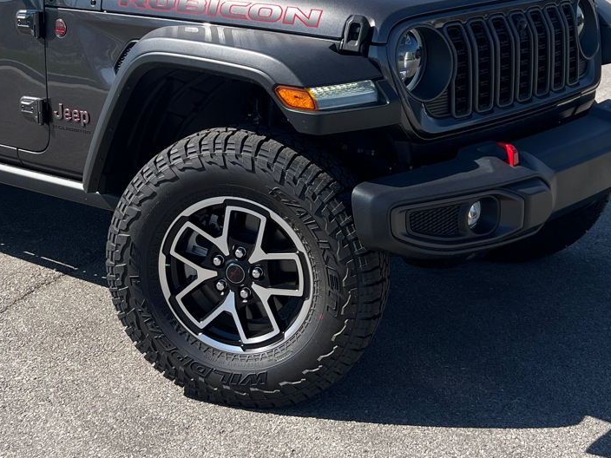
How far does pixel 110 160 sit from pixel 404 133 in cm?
115

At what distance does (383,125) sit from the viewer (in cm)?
320

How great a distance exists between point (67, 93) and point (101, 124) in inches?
12.2

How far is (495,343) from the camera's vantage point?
4.07 metres

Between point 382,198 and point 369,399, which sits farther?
point 369,399

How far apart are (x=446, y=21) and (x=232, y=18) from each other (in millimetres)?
696

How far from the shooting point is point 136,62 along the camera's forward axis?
11.4ft

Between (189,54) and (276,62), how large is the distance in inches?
13.6

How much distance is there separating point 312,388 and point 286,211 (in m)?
0.61

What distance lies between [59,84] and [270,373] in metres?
1.39

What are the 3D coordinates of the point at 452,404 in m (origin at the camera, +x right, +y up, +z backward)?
(0.49, -0.59, -3.62)

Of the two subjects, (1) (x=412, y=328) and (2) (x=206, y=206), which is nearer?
(2) (x=206, y=206)

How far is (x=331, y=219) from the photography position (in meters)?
3.23

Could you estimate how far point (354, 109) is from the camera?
3138 mm

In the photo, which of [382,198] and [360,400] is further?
[360,400]

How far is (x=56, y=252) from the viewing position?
5.01 meters

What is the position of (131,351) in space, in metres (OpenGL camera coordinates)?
(-0.68, -0.48, -4.00)

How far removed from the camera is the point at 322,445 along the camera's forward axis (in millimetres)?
3383

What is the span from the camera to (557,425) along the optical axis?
3505mm

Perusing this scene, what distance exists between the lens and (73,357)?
3920mm

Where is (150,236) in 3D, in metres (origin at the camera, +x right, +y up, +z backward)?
(-0.54, -0.03, -3.54)
